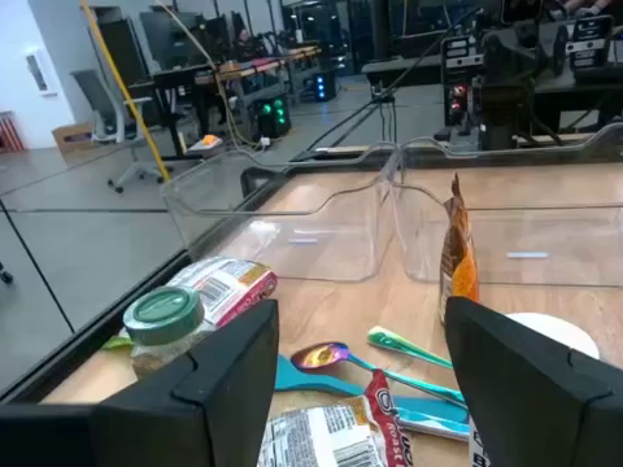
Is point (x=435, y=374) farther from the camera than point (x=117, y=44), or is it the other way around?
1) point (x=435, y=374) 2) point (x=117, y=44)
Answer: 2) point (x=117, y=44)
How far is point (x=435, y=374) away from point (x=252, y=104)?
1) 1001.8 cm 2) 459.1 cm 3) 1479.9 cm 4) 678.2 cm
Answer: 2) 459.1 cm
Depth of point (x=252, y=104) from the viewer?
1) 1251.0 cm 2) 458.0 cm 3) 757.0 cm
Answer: 2) 458.0 cm
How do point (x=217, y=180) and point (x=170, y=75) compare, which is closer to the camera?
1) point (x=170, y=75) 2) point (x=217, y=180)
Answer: 2) point (x=217, y=180)
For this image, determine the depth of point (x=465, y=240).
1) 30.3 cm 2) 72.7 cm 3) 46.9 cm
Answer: 1) 30.3 cm
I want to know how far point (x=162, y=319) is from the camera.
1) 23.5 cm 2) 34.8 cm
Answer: 1) 23.5 cm
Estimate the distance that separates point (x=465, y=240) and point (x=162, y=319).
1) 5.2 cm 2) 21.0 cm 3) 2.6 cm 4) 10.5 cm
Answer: 2) 21.0 cm
